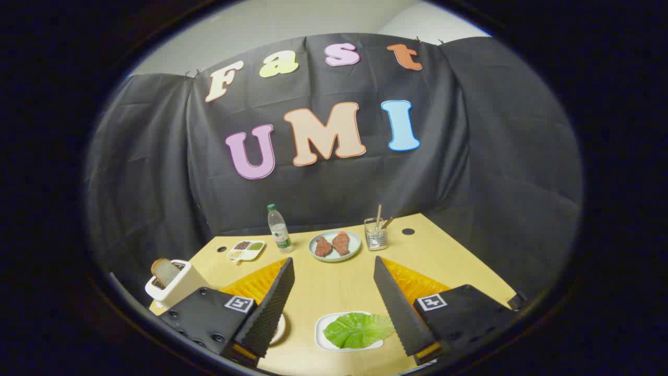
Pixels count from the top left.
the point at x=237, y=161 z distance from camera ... 0.833 m
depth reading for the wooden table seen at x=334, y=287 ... 0.456 m
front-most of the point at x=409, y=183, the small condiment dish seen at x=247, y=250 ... The small condiment dish seen at x=247, y=250
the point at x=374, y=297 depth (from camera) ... 0.395 m
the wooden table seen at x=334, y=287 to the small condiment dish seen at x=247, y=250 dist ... 0.454 m
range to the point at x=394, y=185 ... 0.905 m
